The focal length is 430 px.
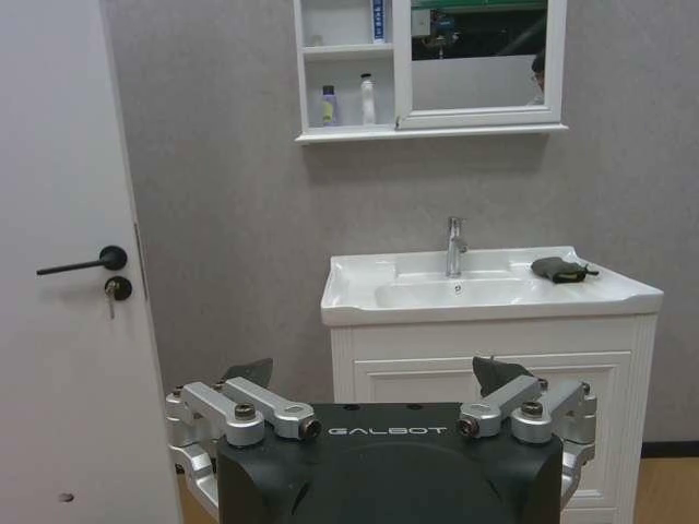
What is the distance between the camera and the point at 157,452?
3.120 feet

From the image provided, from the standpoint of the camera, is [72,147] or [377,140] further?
[377,140]

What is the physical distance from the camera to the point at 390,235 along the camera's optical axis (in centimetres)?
140.2

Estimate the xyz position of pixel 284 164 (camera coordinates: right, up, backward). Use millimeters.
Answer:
(-217, 330, -1354)

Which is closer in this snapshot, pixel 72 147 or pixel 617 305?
pixel 72 147

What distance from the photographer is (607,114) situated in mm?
1321

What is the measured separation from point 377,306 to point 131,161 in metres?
0.887

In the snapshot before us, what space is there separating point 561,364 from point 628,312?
0.188m

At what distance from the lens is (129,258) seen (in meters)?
0.859

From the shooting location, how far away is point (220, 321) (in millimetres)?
1470

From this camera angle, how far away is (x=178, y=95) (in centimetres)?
131.0

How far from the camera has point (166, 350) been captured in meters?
1.472

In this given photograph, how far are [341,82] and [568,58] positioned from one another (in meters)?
0.689

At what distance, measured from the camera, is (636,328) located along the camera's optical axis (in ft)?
3.245

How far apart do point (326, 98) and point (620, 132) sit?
0.924m

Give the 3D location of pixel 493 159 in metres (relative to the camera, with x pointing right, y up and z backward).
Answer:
(0.441, 0.343, -1.349)

